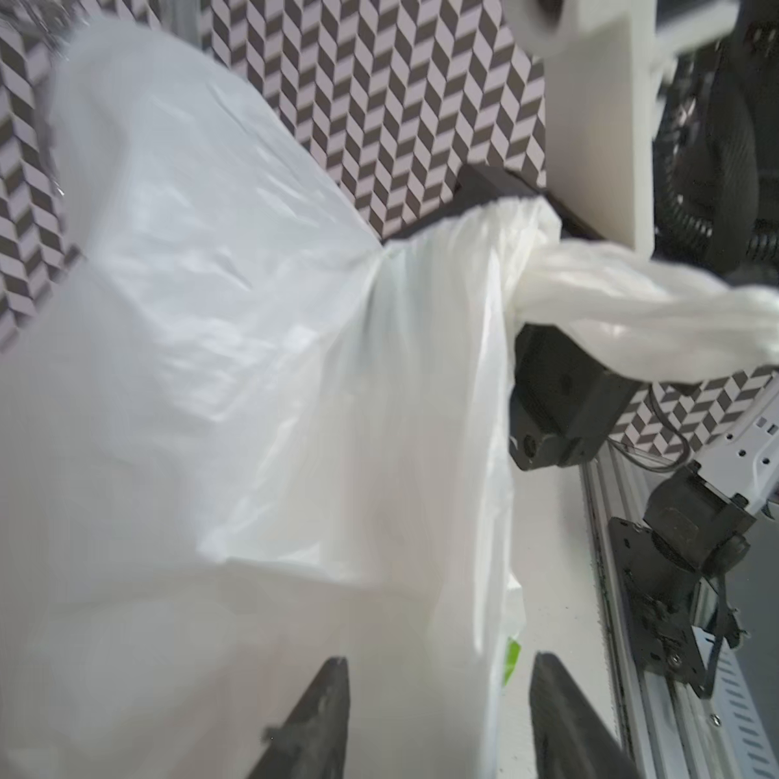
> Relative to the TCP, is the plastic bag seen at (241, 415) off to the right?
Nope
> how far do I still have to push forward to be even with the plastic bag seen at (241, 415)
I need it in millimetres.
16 millimetres
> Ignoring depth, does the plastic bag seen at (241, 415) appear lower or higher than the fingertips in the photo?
Higher
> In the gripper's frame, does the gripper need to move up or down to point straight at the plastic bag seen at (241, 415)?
Up
